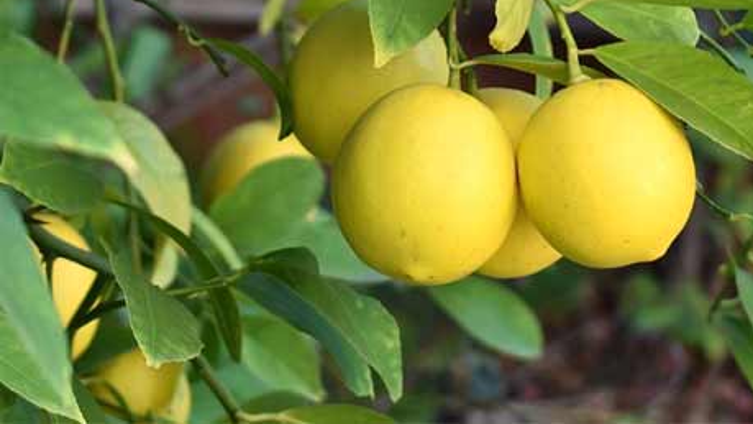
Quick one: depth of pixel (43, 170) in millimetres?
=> 825
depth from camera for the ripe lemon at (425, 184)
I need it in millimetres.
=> 753
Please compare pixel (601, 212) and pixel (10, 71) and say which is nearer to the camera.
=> pixel (10, 71)
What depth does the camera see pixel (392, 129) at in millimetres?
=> 761
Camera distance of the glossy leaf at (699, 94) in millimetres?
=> 777
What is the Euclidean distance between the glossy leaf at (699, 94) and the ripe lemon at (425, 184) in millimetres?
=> 106
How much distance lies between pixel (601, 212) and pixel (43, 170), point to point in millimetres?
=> 222
